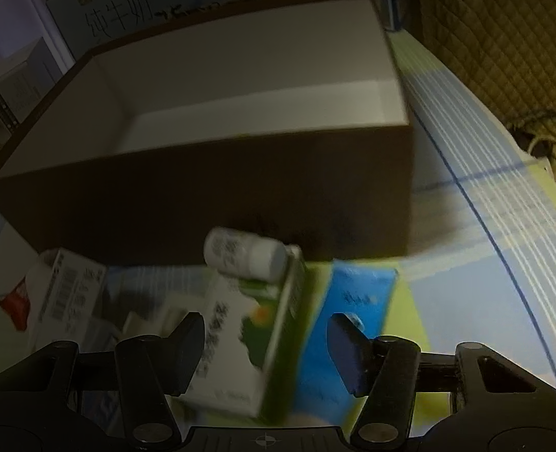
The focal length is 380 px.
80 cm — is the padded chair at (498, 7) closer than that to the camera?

yes

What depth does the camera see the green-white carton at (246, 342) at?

roughly 21.6 cm

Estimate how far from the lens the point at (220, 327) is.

roughly 22.6 cm

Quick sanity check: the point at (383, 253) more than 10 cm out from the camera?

yes

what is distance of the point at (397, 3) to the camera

roughly 45.3 cm

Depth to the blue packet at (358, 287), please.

roughly 25.3 cm

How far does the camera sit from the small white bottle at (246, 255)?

roughly 22.8 cm

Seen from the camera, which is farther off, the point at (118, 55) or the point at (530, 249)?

the point at (118, 55)

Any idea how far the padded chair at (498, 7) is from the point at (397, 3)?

roughly 26.6 cm

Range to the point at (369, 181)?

roughly 20.9 cm

